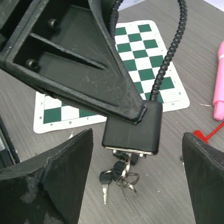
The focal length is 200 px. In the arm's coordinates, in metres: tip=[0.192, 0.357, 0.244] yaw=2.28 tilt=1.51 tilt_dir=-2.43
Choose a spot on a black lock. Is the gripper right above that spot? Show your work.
Black lock: at (134, 128)
Where the gripper would land: (135, 135)
Offset right in the image ≈ 0.000 m
Offset up in the image ≈ -0.013 m, after correcting for the viewing angle (in raw pixels, the point is above the landing spot)
Image right, in the arm's axes = (cos(yaw), sin(yaw)) = (cos(2.28), sin(2.28)) = (-0.651, 0.759)
Image up, in the arm's axes = (-sin(yaw), cos(yaw)) = (-0.759, -0.651)
Move = offset right × image right + offset up × image up = 0.000 × (-0.651, 0.759) + (-0.013) × (-0.759, -0.651) = (0.010, 0.008) m
Goal = tip + move = (0.192, 0.357) + (0.010, 0.008) = (0.202, 0.365) m
Distance to move = √(0.010² + 0.008²) = 0.013 m
Lined up (within 0.02 m)? 0.013 < 0.02, so yes
